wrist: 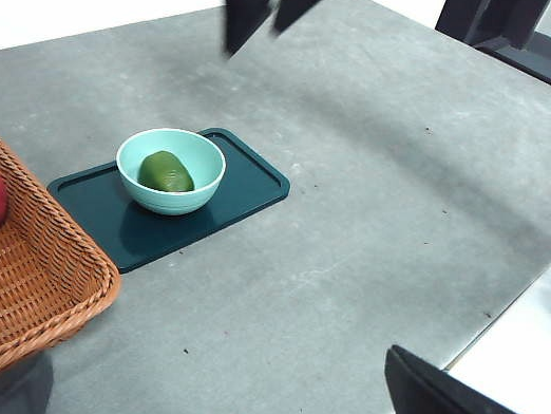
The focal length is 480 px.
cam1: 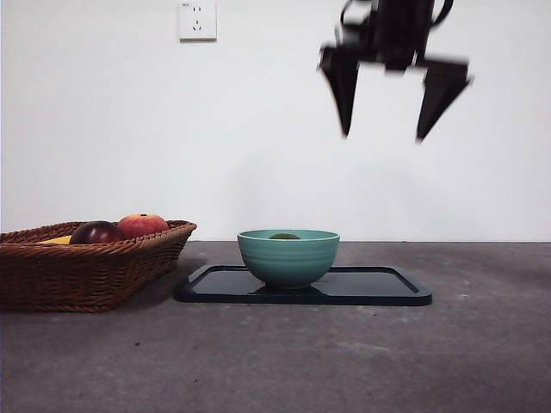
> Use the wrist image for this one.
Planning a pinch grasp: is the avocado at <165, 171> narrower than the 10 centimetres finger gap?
Yes
